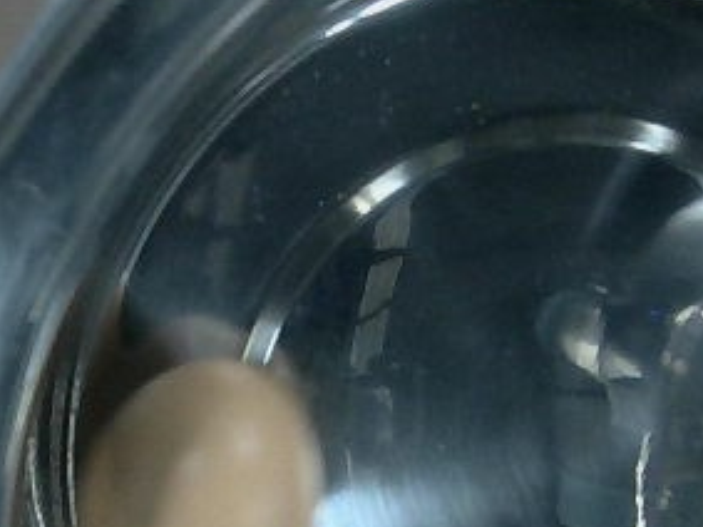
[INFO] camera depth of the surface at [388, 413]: 9.4 inches.
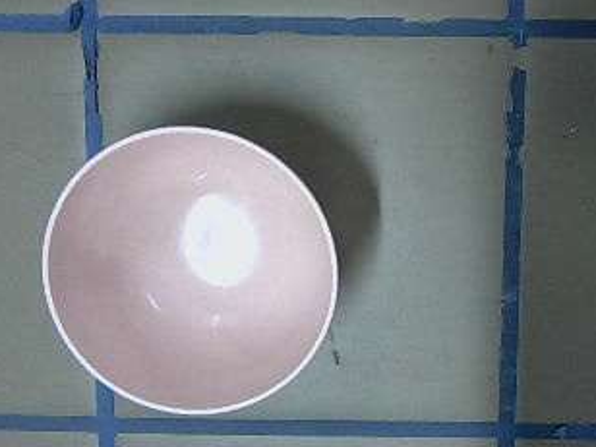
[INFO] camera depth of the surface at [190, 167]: 19.8 inches.
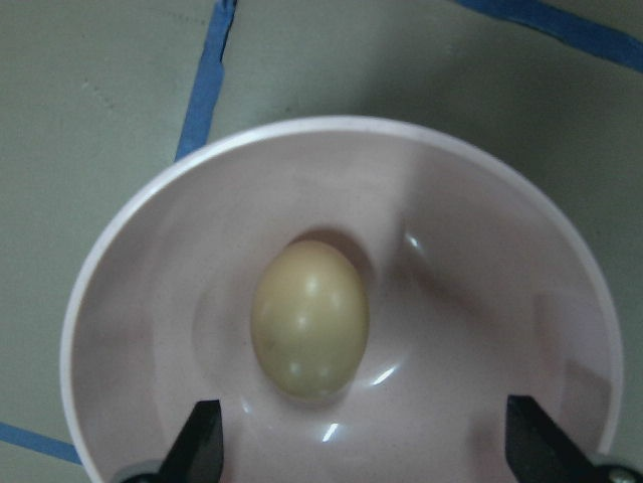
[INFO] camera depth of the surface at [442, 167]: 4.7 inches.
